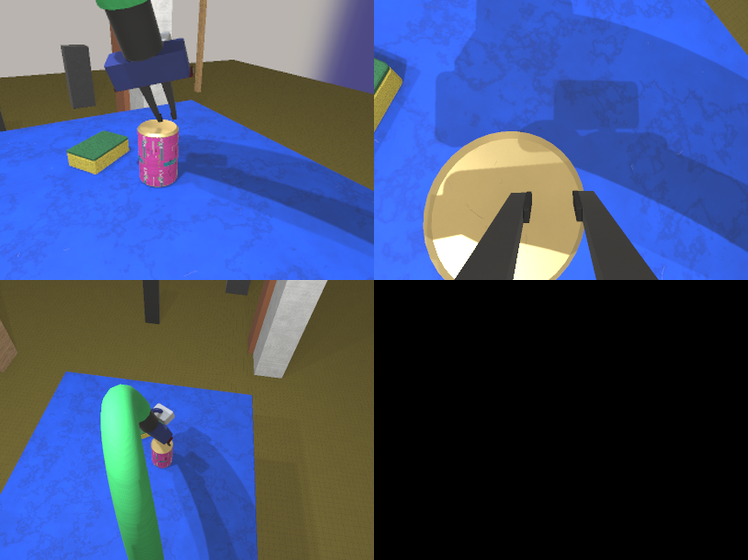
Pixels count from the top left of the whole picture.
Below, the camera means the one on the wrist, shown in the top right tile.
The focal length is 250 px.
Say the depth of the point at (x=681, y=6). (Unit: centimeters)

Its depth is about 30 centimeters.

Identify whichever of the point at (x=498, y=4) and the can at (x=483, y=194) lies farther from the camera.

I'd go with the point at (x=498, y=4).

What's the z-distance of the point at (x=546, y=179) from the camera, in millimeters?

Estimated at 121 millimeters.

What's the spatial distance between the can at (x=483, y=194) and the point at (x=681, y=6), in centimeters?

About 32 centimeters.

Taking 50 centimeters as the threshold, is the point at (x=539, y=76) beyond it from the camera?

nope

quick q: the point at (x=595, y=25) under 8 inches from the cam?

nope

